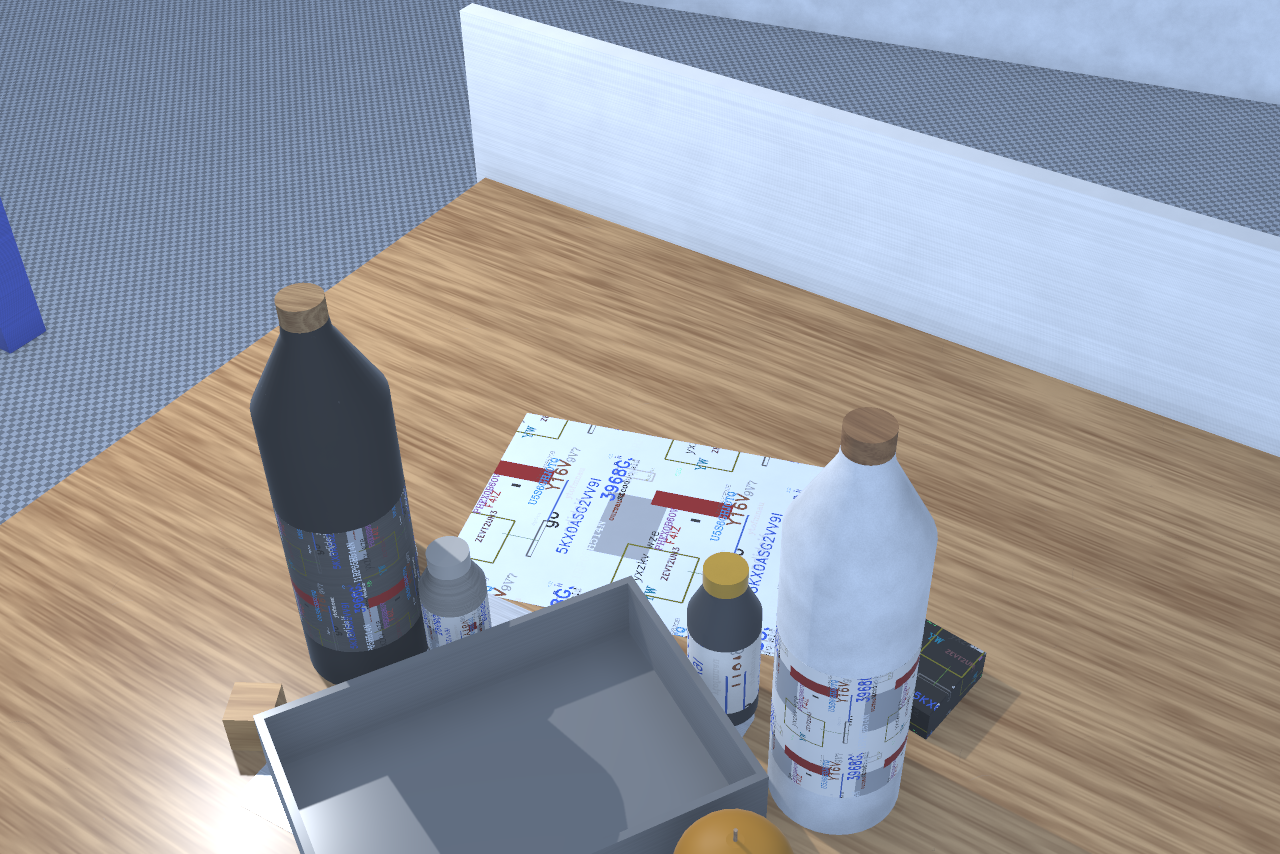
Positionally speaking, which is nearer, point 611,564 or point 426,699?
point 426,699

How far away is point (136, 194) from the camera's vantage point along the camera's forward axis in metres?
2.755

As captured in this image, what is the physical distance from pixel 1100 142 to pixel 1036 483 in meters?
1.796

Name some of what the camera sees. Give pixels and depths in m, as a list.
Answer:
- bin (516, 743): 1.028 m

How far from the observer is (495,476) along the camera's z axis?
1.240m

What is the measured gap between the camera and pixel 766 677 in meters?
1.073

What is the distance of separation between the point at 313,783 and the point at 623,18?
253.6 centimetres

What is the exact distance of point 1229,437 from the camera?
125.7cm

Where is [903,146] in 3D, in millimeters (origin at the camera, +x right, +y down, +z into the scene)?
(224, -239, 1279)

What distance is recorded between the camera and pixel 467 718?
104.6cm

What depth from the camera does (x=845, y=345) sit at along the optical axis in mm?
1366

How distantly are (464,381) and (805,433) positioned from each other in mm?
306

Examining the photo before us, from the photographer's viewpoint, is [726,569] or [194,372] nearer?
[726,569]

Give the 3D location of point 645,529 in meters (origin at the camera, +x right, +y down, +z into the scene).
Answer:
(0.004, 0.081, 1.189)

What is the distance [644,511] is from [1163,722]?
0.418 meters

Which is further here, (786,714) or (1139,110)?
(1139,110)

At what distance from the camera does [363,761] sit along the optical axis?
1.019 metres

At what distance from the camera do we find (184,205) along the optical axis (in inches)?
107.19
